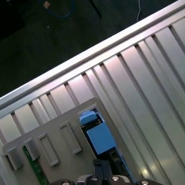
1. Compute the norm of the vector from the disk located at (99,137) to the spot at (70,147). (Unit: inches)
The distance is about 6.4 inches.
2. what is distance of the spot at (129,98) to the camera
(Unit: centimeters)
That's 32.8 centimeters.
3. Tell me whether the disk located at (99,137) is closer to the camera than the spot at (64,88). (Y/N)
Y.
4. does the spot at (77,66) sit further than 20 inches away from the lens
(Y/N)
N.
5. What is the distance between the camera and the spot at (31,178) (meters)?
Approximately 0.309 meters.
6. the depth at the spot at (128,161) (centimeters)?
That's 31.6 centimeters.
